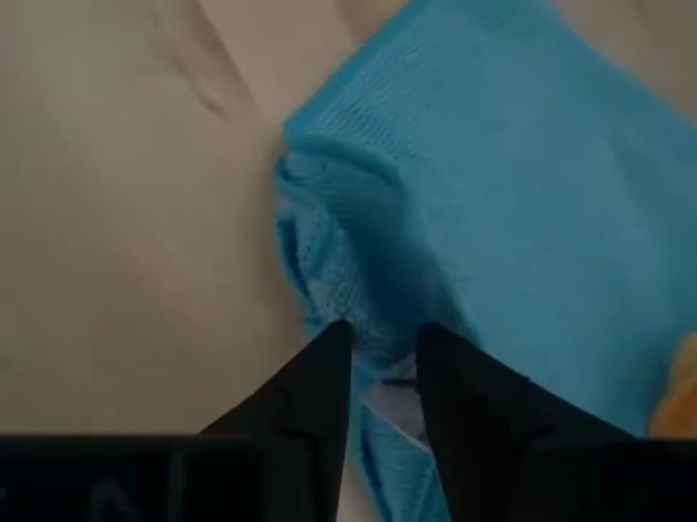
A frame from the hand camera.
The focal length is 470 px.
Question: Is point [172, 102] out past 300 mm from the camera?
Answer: no

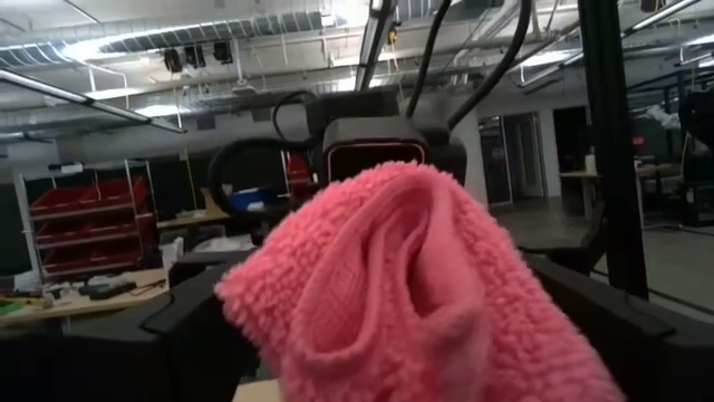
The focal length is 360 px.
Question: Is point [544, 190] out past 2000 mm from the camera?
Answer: yes

